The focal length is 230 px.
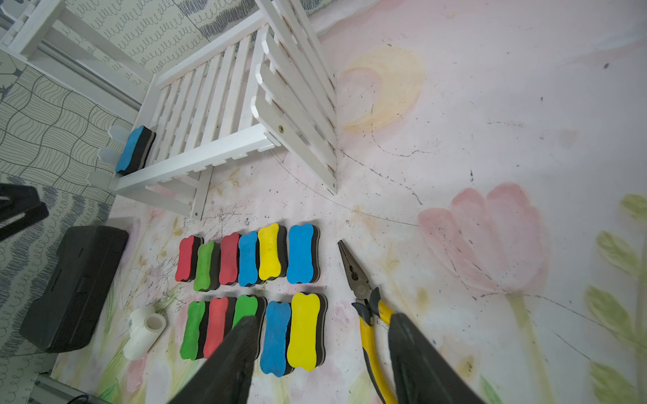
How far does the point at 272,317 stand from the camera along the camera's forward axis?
0.915 feet

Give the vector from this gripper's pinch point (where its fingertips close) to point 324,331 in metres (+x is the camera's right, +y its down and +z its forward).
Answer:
(0.004, 0.094, 0.169)

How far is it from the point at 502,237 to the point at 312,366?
8.89 inches

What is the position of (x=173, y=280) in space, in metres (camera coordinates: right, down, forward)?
(-0.273, 0.143, 0.419)

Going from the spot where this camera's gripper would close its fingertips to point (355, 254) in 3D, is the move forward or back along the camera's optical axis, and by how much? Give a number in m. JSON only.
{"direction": "forward", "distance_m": 0.183}

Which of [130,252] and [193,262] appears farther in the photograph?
[130,252]

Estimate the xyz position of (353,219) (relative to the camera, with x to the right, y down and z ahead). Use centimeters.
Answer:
(4.4, 2.6, 29.4)

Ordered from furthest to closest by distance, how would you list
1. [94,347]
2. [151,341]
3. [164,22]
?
[164,22], [94,347], [151,341]

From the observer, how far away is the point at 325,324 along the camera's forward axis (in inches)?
10.46

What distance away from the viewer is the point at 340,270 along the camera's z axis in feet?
0.916

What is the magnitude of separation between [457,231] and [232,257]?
30.2 centimetres

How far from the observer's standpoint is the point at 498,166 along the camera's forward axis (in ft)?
0.784

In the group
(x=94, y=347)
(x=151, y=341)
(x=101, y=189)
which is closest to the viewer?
(x=151, y=341)

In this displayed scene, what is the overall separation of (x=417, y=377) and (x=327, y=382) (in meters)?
0.227

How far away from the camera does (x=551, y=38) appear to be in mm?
257

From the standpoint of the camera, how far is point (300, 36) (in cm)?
28.1

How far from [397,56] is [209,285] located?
442mm

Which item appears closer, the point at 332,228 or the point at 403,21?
the point at 332,228

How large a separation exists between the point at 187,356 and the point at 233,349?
334mm

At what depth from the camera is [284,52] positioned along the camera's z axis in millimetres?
242

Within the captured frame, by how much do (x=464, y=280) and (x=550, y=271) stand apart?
0.065 m

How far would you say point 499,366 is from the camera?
18.9cm

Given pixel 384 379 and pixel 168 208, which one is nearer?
pixel 384 379

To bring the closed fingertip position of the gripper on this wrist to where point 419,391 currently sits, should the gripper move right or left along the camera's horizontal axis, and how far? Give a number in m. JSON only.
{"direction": "right", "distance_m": 0.027}

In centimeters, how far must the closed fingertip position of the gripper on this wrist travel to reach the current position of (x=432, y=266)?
18.3

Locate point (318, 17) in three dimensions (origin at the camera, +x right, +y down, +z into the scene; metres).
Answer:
(-0.003, -0.366, 0.491)

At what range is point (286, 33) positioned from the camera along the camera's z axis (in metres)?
0.242
